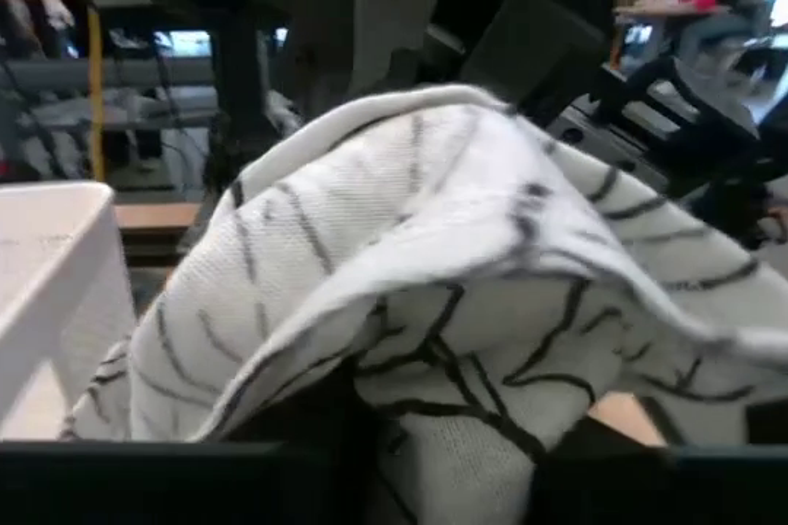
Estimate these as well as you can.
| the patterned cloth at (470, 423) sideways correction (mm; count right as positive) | 6 |
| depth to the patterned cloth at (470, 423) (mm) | 67 |
